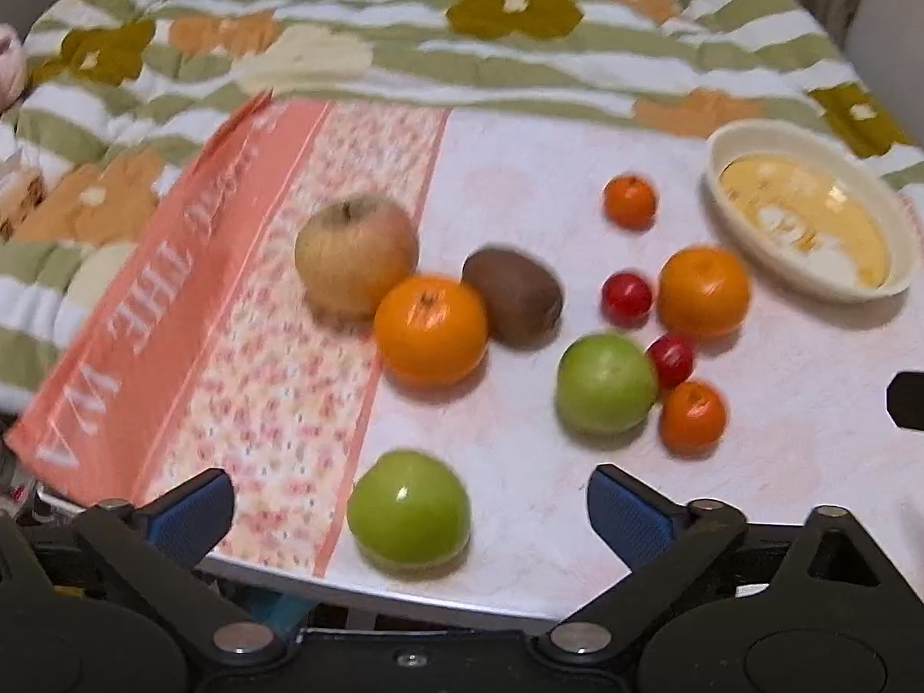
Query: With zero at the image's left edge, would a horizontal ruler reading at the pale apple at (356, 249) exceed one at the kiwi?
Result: no
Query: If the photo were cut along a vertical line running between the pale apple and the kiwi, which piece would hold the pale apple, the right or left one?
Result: left
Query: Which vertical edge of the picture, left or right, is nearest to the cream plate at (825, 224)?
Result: right
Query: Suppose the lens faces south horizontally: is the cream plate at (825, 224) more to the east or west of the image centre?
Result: west
